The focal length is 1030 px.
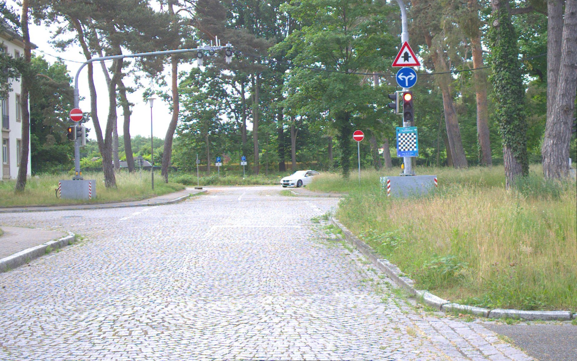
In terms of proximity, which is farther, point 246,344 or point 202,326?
point 202,326

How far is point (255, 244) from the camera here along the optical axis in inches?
784

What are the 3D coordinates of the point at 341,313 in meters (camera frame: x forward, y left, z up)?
(10.61, -0.56, -1.40)

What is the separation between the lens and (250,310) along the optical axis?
10622 mm

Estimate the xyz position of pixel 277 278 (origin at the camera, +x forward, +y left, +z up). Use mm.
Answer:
(14106, 128, -1380)

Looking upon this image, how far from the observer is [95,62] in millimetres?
46437

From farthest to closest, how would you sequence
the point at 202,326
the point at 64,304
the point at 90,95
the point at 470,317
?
the point at 90,95, the point at 64,304, the point at 470,317, the point at 202,326

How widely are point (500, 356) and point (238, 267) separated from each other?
7.33 m

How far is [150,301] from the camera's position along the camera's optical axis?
1164cm

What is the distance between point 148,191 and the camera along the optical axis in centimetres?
5338

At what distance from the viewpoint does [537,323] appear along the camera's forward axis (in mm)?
10198

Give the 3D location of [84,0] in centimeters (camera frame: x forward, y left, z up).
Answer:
(5405, 1062, 921)

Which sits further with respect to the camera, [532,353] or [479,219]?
[479,219]

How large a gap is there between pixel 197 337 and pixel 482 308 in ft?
11.1

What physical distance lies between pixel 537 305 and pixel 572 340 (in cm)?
156

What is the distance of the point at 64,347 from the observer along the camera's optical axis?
881 cm

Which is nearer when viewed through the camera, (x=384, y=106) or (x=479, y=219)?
(x=479, y=219)

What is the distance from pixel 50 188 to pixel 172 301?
44.3 metres

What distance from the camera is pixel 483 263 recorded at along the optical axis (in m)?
12.7

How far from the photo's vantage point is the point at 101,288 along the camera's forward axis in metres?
13.2

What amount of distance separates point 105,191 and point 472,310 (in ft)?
122

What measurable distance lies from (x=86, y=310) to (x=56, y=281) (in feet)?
11.9

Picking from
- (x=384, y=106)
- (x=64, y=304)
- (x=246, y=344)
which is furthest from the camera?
(x=384, y=106)
